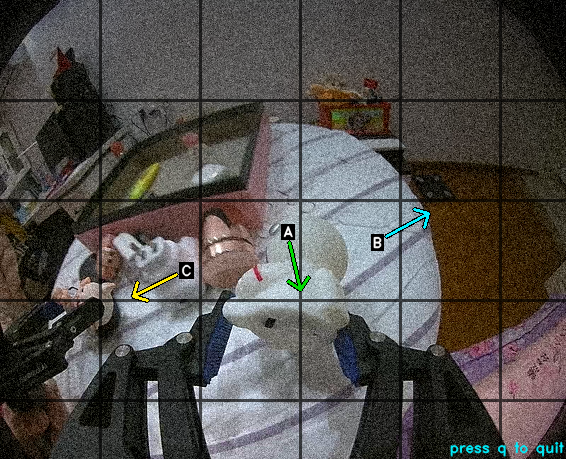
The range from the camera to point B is 102.1 cm.
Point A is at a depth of 8.2 cm.
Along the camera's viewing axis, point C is 18.3 cm out.
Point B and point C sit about 132.1 cm from each other.
